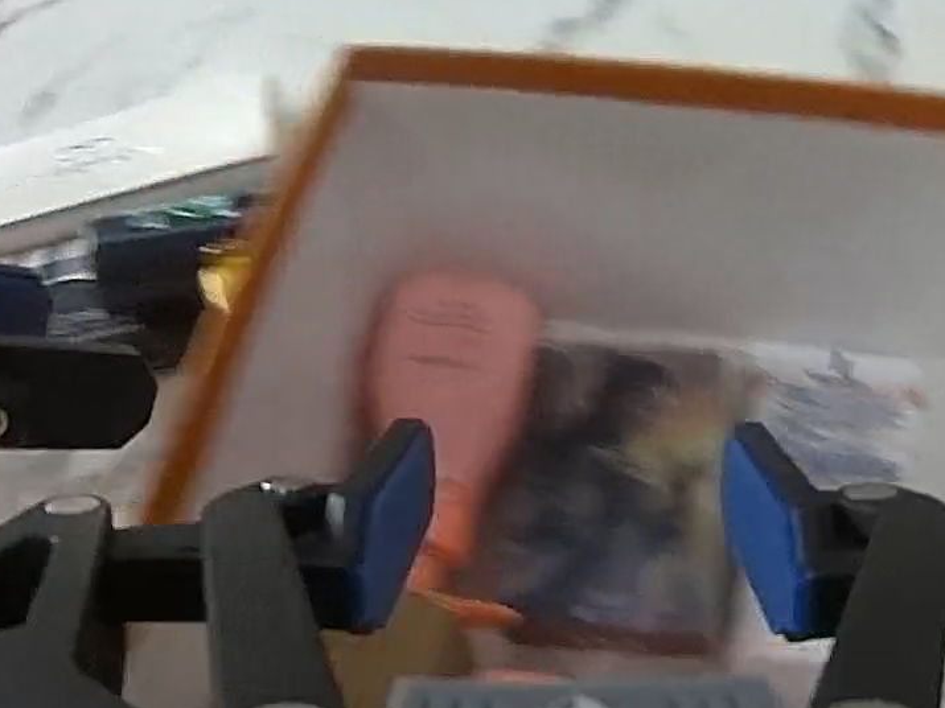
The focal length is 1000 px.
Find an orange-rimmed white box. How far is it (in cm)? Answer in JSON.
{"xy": [863, 101], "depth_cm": 23.0}
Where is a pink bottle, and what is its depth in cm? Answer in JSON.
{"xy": [453, 352], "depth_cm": 27.0}
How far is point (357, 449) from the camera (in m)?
0.27
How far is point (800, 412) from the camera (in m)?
0.29
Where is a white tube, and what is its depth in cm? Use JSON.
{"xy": [843, 391], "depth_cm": 29.4}
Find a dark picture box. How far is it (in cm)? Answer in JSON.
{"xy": [619, 497], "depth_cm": 25.9}
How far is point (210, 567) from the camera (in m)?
0.08
